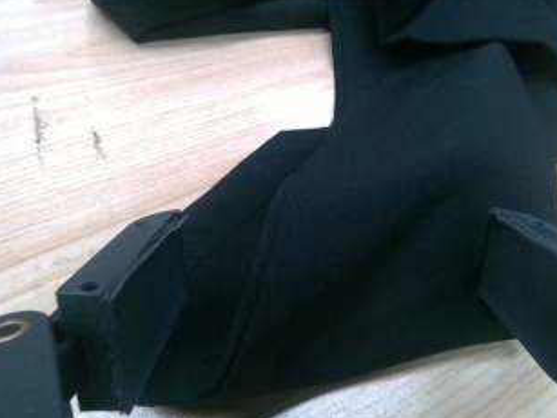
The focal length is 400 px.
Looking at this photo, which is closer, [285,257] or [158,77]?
[285,257]

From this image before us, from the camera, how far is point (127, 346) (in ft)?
0.220

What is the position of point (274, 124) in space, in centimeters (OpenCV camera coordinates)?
(-0.1, -3.5, 16.2)

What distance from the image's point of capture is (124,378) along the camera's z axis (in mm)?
65

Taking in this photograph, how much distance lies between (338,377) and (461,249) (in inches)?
1.82

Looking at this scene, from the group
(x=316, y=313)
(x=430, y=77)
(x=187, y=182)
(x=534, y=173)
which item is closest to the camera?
(x=316, y=313)

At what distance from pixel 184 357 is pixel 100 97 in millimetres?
127

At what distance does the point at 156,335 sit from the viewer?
7.7cm

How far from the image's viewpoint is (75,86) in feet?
0.575

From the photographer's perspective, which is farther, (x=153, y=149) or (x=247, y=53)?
(x=247, y=53)

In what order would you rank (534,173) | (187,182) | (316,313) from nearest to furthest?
(316,313), (534,173), (187,182)

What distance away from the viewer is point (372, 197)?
113 millimetres

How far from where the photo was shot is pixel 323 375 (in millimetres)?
90

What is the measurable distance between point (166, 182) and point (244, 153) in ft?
0.102

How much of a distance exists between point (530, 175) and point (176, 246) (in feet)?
0.341

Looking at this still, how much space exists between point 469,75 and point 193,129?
0.371 ft

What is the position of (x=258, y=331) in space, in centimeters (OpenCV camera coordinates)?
(-0.5, 2.9, 9.2)

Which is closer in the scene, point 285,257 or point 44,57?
point 285,257

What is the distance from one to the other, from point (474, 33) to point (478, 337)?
0.135 metres

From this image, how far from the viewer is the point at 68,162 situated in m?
0.151

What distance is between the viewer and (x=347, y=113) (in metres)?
0.164

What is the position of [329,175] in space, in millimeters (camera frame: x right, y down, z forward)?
(16, -10, 120)

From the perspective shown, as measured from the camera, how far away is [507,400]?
0.104 metres
